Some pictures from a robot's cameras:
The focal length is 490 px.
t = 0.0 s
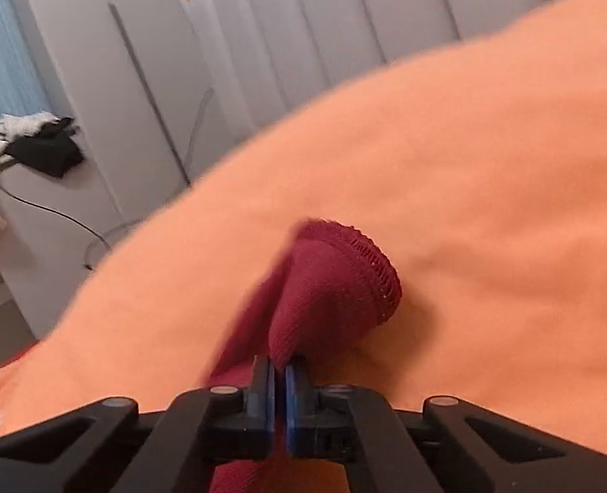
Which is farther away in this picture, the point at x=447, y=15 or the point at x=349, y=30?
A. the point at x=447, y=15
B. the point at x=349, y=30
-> B. the point at x=349, y=30
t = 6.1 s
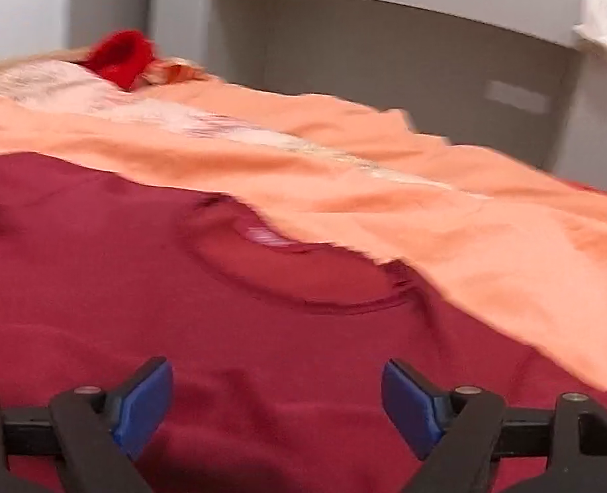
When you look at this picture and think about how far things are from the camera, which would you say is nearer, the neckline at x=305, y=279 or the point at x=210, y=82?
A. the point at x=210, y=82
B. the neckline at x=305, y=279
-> B. the neckline at x=305, y=279
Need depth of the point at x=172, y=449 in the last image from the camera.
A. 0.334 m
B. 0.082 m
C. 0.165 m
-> C. 0.165 m
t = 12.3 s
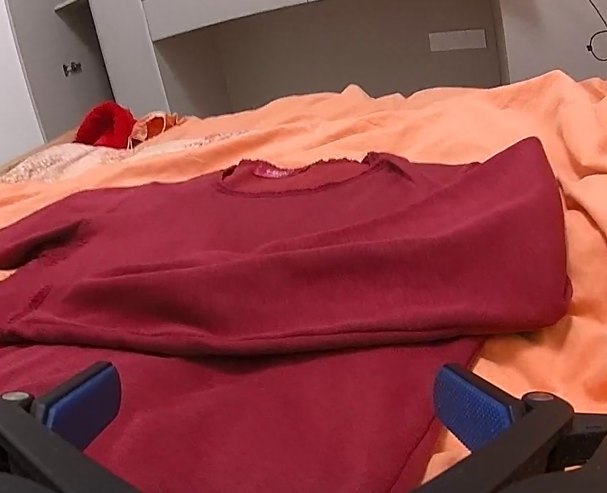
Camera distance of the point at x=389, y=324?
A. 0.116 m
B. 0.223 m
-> B. 0.223 m
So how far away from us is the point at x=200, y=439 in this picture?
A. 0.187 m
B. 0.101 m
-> A. 0.187 m
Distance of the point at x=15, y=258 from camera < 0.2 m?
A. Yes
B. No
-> B. No
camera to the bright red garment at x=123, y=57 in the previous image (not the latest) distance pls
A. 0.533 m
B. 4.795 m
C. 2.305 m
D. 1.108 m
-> D. 1.108 m
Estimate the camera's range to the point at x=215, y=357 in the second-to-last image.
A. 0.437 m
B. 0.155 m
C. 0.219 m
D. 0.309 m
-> C. 0.219 m
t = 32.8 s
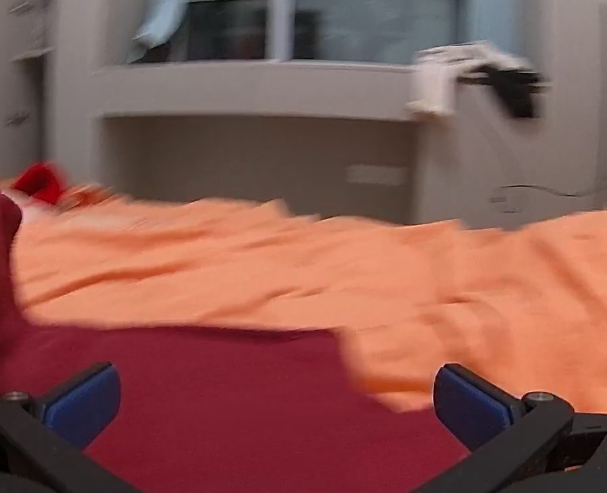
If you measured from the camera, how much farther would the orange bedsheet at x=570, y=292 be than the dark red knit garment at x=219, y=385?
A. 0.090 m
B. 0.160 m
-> A. 0.090 m
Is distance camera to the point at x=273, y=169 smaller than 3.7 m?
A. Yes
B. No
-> A. Yes
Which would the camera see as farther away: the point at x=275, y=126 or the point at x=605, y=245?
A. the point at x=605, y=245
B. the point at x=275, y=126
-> B. the point at x=275, y=126
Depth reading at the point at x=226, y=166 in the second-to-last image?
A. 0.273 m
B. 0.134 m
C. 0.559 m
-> C. 0.559 m
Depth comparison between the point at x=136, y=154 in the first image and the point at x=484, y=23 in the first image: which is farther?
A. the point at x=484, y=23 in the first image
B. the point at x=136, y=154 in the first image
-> B. the point at x=136, y=154 in the first image
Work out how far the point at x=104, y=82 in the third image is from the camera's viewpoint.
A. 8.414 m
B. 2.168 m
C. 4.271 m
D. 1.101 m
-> B. 2.168 m
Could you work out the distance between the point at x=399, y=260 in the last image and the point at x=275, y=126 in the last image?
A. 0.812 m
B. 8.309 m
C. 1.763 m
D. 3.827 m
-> C. 1.763 m
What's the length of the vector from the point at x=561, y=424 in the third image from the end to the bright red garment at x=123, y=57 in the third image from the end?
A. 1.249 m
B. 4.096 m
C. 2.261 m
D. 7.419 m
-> A. 1.249 m
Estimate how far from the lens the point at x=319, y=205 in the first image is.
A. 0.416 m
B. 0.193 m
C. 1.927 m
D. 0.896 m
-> B. 0.193 m
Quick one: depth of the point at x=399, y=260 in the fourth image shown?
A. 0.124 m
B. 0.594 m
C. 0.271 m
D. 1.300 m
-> B. 0.594 m
